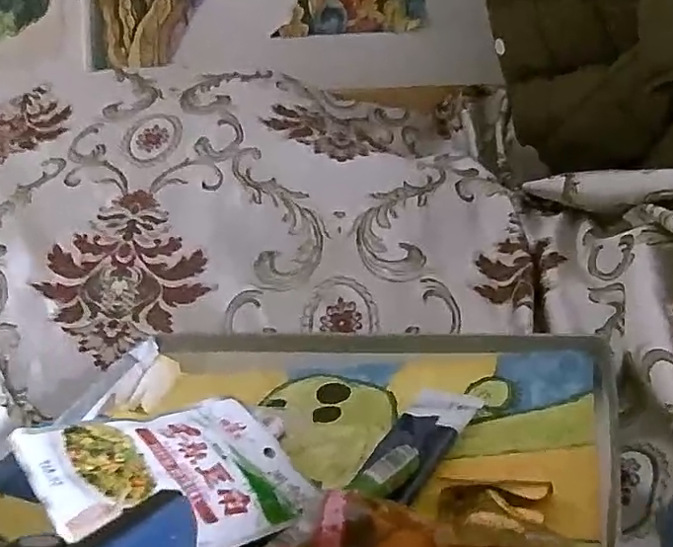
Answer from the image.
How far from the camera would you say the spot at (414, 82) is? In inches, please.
43.8 inches

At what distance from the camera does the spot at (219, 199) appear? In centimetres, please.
68.1 centimetres

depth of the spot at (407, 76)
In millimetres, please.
1111 millimetres

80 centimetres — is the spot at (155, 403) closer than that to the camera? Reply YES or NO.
YES

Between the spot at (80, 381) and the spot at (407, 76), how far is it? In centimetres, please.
74.7 centimetres

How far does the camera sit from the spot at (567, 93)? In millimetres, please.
742 millimetres

